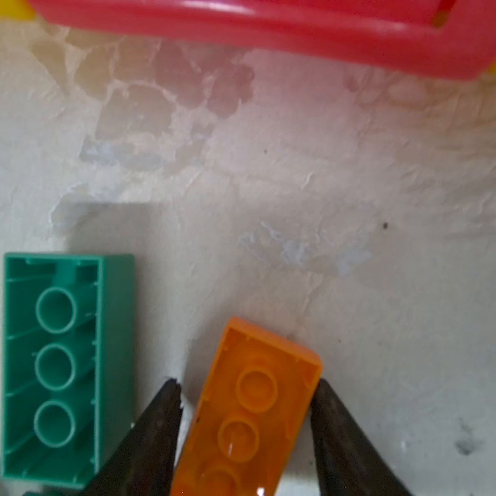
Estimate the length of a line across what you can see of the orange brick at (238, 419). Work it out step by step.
Actual size: about 3.1 cm
Edge pixels: (198, 404), (295, 440)
Apparent size = sqrt((295 - 198)^2 + (440 - 404)^2) = 103 px
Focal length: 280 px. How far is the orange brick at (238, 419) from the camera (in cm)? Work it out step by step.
Depth = focal length * actual size / apparent size = 280 * 3.1 / 103 = 8.4 cm
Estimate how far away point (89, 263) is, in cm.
8.3
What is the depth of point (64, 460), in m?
0.09
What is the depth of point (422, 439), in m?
0.09
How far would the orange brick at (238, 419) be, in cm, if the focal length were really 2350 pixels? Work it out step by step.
Depth = focal length * actual size / apparent size = 2350 * 3.1 / 103 = 70.7 cm
